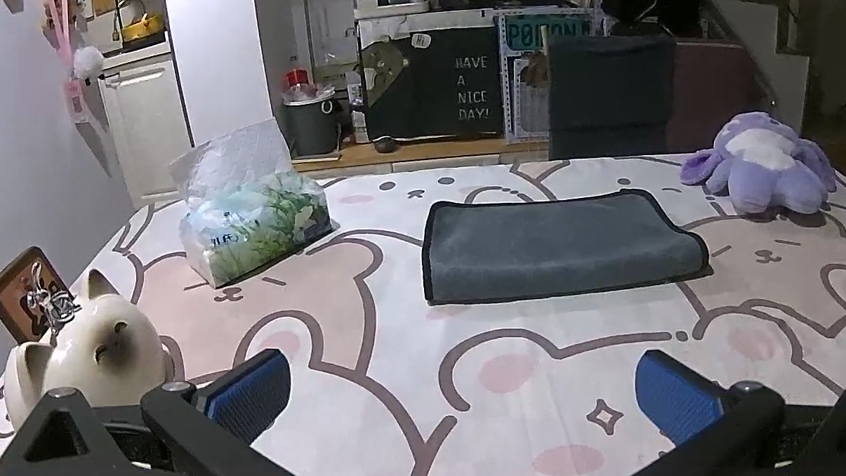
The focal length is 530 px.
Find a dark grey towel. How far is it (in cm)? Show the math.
Location: (481, 253)
Edges: (423, 254), (699, 236)
Size in the image = sqrt((699 - 423)^2 + (254 - 236)^2) = 277 px
True size: about 29.7 cm
Depth = focal length * true size / size in the image = 530 * 29.7 / 277 = 56.8 cm
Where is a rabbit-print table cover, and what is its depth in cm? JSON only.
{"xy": [411, 396], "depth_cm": 40.4}
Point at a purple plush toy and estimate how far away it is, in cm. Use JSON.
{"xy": [758, 159], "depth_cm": 62.3}
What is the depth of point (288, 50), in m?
2.31
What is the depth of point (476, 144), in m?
2.33
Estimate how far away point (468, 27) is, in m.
2.11
